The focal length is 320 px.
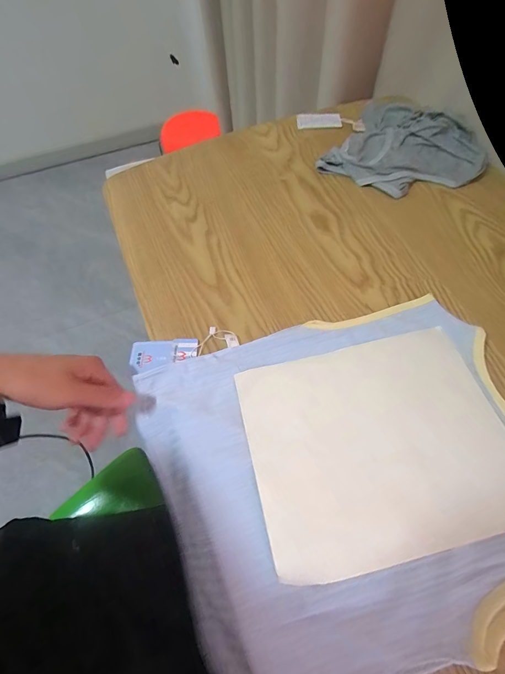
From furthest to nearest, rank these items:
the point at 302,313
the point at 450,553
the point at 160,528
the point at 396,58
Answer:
the point at 396,58
the point at 160,528
the point at 302,313
the point at 450,553

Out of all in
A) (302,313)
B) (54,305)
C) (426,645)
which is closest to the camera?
(426,645)

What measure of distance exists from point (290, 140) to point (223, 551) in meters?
0.625

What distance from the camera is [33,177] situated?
1.898 m

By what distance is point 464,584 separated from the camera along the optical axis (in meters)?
0.264

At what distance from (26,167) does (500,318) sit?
2.474 meters

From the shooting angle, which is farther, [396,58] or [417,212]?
[396,58]

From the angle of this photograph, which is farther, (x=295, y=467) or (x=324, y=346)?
(x=324, y=346)

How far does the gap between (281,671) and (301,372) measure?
24.7 centimetres

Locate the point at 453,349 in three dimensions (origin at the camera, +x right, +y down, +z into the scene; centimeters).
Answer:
(22.6, 1.5, 35.9)

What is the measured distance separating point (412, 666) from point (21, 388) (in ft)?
1.281

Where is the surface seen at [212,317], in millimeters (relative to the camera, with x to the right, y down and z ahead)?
(-50, -24, 396)

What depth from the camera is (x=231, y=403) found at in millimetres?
339

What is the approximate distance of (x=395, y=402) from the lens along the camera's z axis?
13.36 inches

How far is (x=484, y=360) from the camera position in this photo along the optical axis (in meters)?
0.352

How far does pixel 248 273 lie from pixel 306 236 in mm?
105

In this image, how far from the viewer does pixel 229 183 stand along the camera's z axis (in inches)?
20.22

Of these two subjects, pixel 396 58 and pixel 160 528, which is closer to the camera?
pixel 160 528

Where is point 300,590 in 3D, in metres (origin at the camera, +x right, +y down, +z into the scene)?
(0.040, 0.212, 0.266)

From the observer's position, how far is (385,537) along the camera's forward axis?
0.280 metres

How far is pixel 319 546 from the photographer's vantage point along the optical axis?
27.7 centimetres

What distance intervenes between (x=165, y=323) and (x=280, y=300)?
14.7 cm

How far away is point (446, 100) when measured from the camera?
0.592 metres
